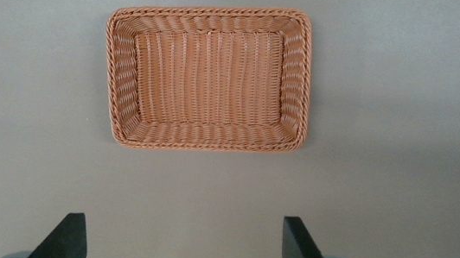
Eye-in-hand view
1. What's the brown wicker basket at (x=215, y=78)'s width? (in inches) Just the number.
10
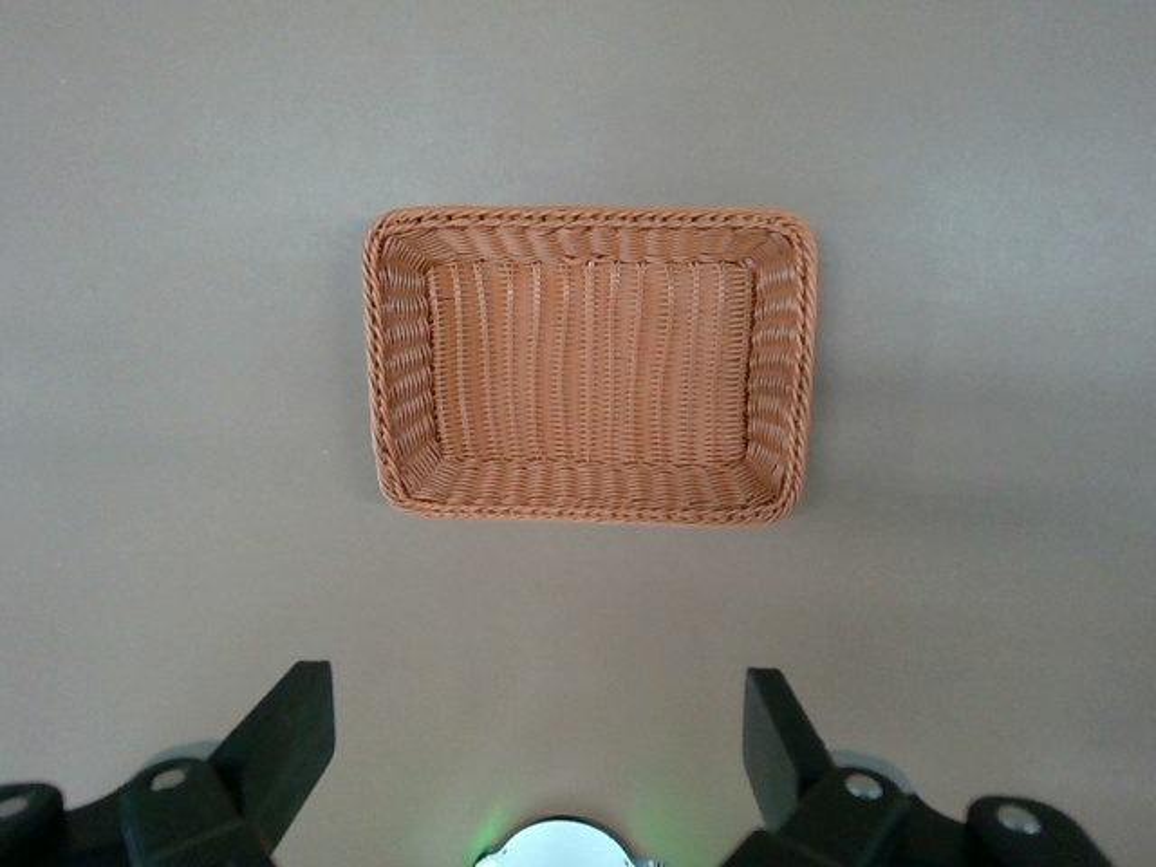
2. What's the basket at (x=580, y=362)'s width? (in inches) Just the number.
10
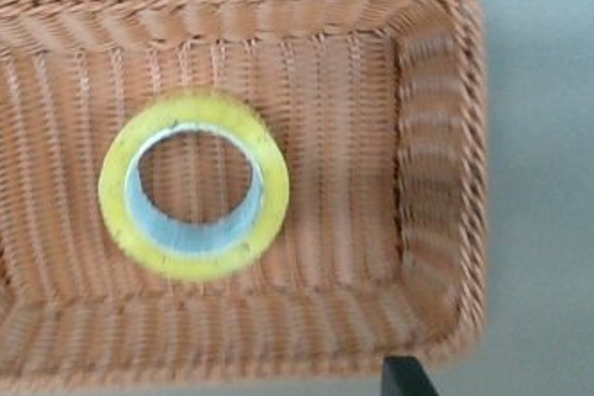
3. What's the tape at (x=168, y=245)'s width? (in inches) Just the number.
4
